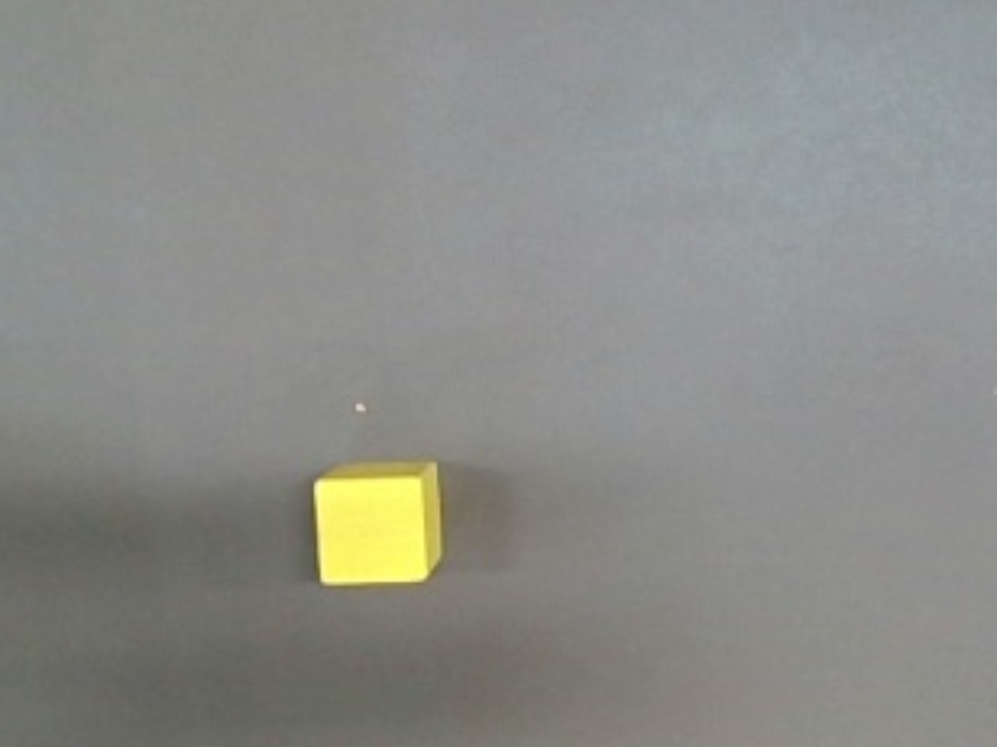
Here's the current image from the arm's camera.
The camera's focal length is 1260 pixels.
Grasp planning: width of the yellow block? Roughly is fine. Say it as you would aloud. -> Fifty-four millimetres.
